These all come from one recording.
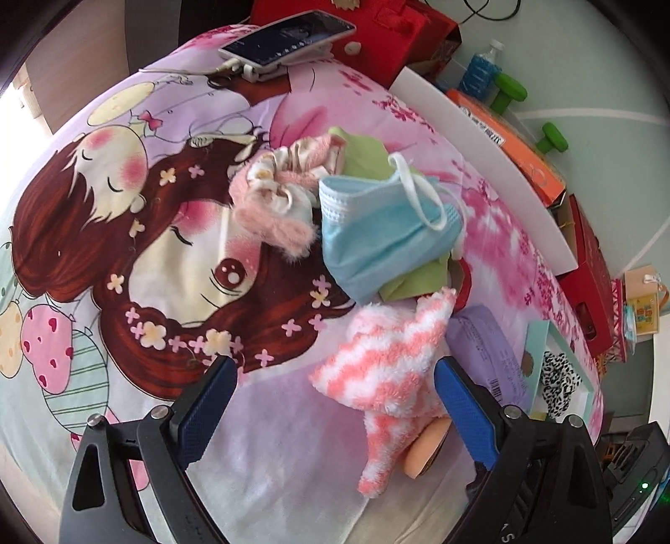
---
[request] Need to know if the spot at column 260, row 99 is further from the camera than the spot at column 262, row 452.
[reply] Yes.
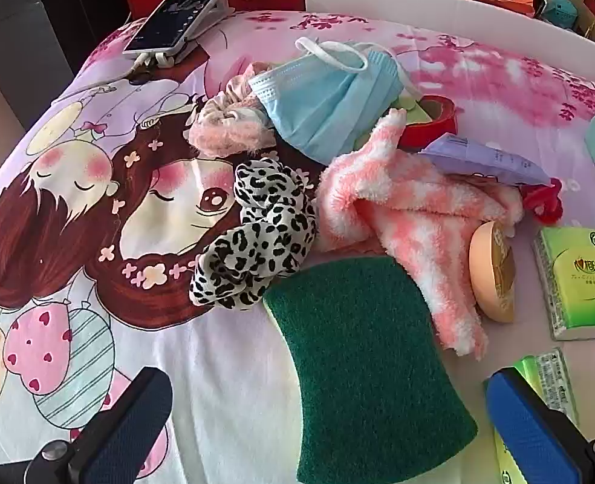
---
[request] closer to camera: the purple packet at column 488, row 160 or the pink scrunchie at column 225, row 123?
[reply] The purple packet.
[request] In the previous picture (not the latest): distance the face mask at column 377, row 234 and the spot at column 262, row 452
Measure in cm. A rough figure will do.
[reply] 14 centimeters.
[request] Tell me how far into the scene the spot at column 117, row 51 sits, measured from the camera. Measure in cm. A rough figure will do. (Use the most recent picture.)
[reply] 35 centimeters.
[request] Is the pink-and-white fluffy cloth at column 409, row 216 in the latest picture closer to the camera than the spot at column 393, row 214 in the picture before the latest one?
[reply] No.
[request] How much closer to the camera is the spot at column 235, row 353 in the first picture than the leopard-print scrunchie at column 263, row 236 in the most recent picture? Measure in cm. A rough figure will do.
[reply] 2 centimeters.
